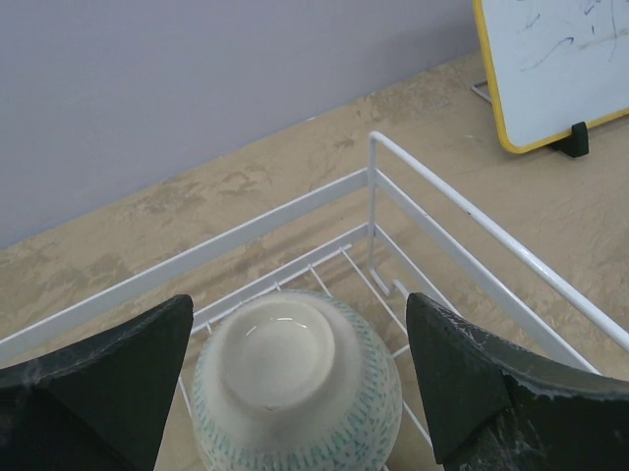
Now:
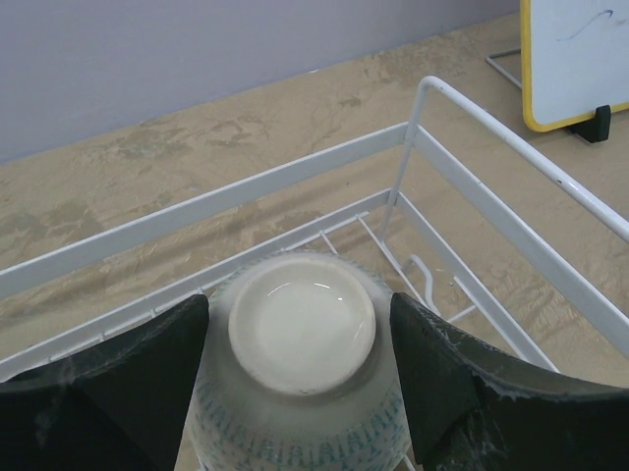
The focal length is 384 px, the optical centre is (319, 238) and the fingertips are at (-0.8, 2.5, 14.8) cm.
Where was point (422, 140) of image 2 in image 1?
[381, 182]
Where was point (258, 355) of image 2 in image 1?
[238, 380]
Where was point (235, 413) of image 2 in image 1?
[221, 426]
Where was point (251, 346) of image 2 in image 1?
[233, 374]
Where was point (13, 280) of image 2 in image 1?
[57, 324]
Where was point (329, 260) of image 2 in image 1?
[301, 298]
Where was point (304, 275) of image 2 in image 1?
[278, 313]
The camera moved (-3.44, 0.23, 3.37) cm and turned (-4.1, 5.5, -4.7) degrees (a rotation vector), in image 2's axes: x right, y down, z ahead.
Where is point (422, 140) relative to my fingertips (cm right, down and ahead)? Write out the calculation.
Match in image 1: (381, 182)
Lens distortion: small
Without the rotation = (381, 182) rotated by (4.1, -5.5, 4.7) degrees = (350, 158)
Shift in x = 350 - 422 = -72 px
Pixels from centre = 350 - 319 = 31 px
Depth = (focal length * move right - pixels from centre * move ahead) / shift = (384 * (-3.44) - 31 * 3.37) / (-72) = (-1320.96 - 104.47) / (-72) = -1425.43 / (-72) = 19.8 cm
Right of the camera = (x - centre x) * depth / focal length = (422 - 319) * 19.8 / 384 = 5.3 cm
Down from the camera = (y - centre y) * depth / focal length = (140 - 238) * 19.8 / 384 = -5.1 cm
Offset = (right, down, depth) - fingertips = (5.3, -5.1, 19.8) - (-0.8, 2.5, 14.8) = (6.1, -7.6, 5.0) cm
If I closed now, would that point be between the fingertips? no
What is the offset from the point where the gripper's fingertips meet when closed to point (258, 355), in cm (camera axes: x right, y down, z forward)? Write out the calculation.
Match in image 1: (238, 380)
Lens distortion: small
Without the rotation = (238, 380) rotated by (4.1, -5.5, 4.7) degrees = (191, 344)
Shift in x = 191 - 258 = -67 px
Pixels from centre = 191 - 319 = -128 px
Depth = (focal length * move right - pixels from centre * move ahead) / shift = (384 * (-3.44) - (-128) * 3.37) / (-67) = (-1320.96 - (-431.36)) / (-67) = -889.6 / (-67) = 13.3 cm
Right of the camera = (x - centre x) * depth / focal length = (258 - 319) * 13.3 / 384 = -2.1 cm
Down from the camera = (y - centre y) * depth / focal length = (355 - 238) * 13.3 / 384 = 4.1 cm
Offset = (right, down, depth) - fingertips = (-2.1, 4.1, 13.3) - (-0.8, 2.5, 14.8) = (-1.3, 1.6, -1.5) cm
If I closed now, would that point be between the fingertips? yes
